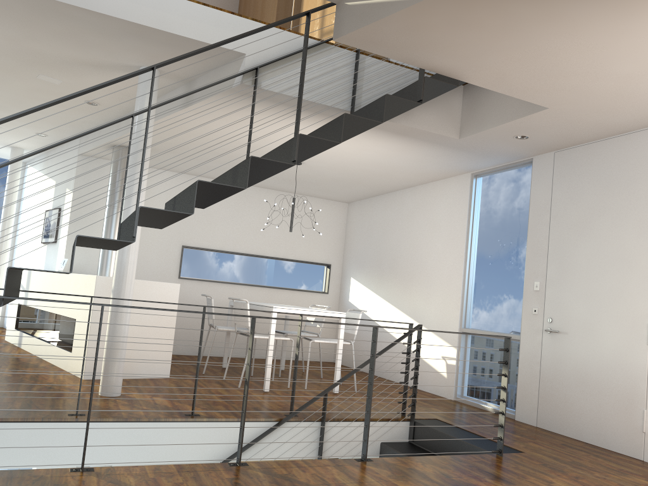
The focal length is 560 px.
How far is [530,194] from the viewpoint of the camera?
4.75 m

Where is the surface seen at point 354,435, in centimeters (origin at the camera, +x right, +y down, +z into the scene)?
(21, 127, 401)

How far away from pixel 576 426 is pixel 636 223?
1500 mm

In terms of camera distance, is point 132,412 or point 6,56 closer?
point 132,412

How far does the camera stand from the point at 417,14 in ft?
8.68

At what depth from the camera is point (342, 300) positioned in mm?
7637

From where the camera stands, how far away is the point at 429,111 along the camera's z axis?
436 cm

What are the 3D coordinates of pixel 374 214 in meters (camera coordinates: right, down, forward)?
(0.64, -0.54, 7.10)

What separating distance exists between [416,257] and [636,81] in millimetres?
3252

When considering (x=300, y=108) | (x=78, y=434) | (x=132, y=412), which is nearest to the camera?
(x=300, y=108)

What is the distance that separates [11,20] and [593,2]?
134 inches

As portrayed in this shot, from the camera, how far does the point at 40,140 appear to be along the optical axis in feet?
22.2

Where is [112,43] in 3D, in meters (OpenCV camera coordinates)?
(-1.42, -1.45, 3.79)

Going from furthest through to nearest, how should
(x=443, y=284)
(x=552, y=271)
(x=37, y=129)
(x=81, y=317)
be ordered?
1. (x=37, y=129)
2. (x=443, y=284)
3. (x=81, y=317)
4. (x=552, y=271)

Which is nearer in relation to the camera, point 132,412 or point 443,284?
point 132,412

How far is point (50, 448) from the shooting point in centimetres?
319

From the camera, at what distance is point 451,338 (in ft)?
17.8

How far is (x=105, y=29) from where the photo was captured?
3.59m

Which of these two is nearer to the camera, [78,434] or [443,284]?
[78,434]

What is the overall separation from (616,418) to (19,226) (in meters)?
7.78

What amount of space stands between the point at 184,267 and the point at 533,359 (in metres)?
4.25

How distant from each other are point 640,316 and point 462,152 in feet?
6.33

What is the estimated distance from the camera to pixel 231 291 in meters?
7.09
